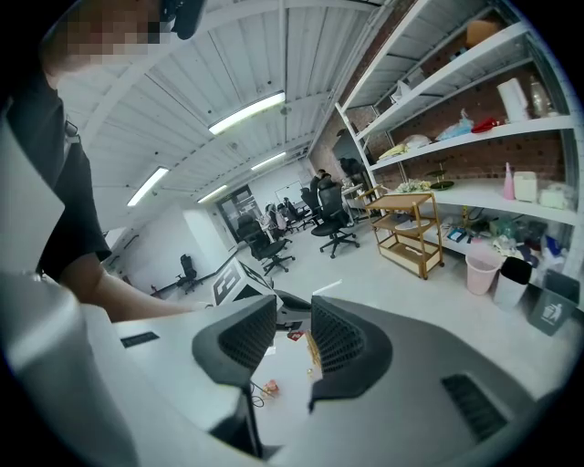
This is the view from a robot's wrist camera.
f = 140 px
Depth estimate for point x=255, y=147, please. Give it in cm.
Close to 339.9 centimeters.

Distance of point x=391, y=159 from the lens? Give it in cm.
Estimated at 113.1 centimeters.

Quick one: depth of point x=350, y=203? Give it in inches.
Its depth is about 147.6 inches.

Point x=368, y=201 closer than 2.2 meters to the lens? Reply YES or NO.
NO.

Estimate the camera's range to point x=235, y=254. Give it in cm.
Close to 527.1 centimeters.

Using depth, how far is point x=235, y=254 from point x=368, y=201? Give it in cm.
Around 496.0 centimeters.

